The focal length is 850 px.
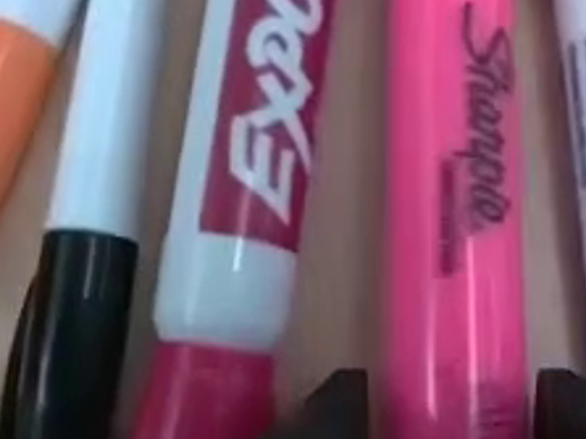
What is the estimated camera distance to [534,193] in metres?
0.119

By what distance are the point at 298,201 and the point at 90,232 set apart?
0.027 m

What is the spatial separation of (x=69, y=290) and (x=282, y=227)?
1.10 inches

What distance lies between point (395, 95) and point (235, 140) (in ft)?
0.072

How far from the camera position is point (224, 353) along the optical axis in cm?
10.3

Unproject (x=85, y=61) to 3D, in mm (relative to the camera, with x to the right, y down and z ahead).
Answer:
(-27, -21, 118)

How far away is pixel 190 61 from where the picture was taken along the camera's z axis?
0.127 m

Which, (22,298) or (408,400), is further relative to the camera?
(22,298)

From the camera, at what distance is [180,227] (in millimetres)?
106

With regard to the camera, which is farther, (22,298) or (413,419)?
(22,298)

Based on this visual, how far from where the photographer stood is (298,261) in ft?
0.391

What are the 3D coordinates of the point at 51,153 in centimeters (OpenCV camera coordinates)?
(-3.3, -0.9, 12.3)

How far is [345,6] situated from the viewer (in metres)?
0.127

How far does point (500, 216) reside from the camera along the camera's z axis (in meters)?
0.104

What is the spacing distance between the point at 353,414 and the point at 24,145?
0.060 m

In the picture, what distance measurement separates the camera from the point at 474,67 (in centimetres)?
10.8

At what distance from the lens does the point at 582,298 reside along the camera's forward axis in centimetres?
11.5

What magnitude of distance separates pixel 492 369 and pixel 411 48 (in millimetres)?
42

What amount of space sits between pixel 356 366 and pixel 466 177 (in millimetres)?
30

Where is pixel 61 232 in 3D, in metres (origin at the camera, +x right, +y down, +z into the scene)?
(-0.029, 0.002, 0.112)
